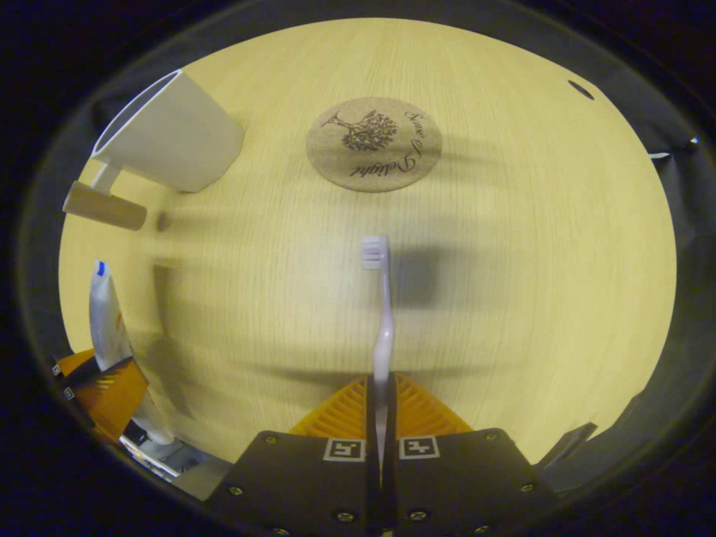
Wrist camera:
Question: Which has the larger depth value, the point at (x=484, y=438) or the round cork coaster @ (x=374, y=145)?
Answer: the round cork coaster @ (x=374, y=145)

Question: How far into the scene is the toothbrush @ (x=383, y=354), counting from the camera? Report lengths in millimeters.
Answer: 138 millimeters

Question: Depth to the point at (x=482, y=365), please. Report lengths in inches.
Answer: 5.3 inches

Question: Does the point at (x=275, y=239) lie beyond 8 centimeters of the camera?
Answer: yes

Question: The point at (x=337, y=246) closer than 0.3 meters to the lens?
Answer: yes

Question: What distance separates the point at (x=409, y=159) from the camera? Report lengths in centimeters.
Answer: 15.2 centimeters

